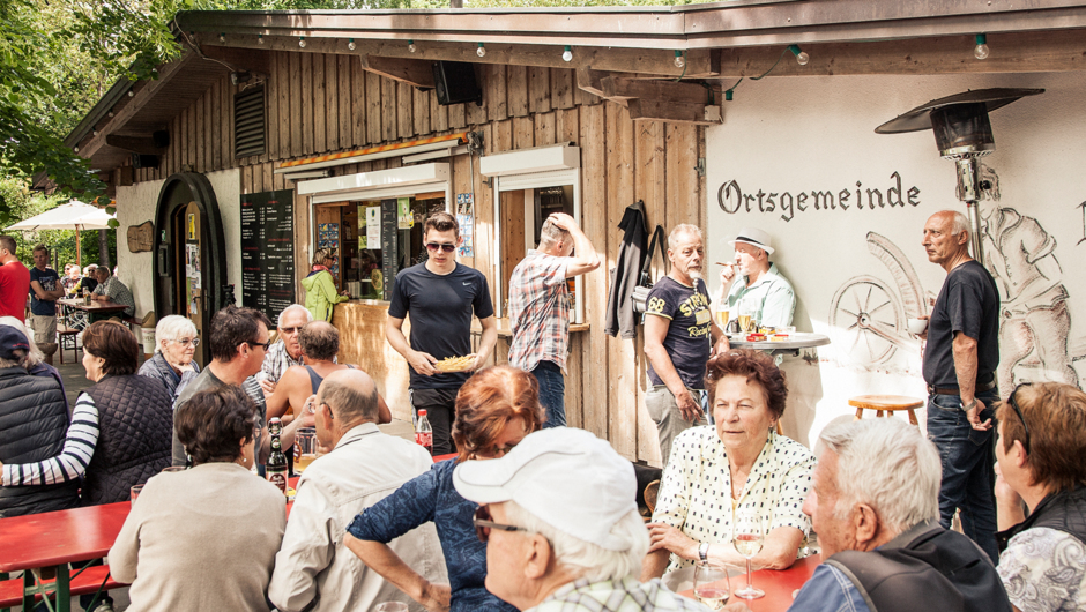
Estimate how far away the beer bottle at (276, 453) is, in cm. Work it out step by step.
Edges: (279, 417), (275, 485)
True size ≈ 28.2 cm
Size in the image = √((279 - 275)² + (485 - 417)²) = 68 px
Focal length ≈ 850 px
Depth = focal length × true size / size in the image = 850 × 28.2 / 68 = 352.5 cm
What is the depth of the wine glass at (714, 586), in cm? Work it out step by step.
Edges: (712, 564), (712, 609)
True size ≈ 11.2 cm
Size in the image = 609 - 564 = 45 px
Depth = focal length × true size / size in the image = 850 × 11.2 / 45 = 211.6 cm
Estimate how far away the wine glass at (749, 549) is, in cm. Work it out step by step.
Edges: (748, 509), (749, 599)
True size ≈ 23.5 cm
Size in the image = √((749 - 748)² + (599 - 509)²) = 90 px
Depth = focal length × true size / size in the image = 850 × 23.5 / 90 = 221.9 cm
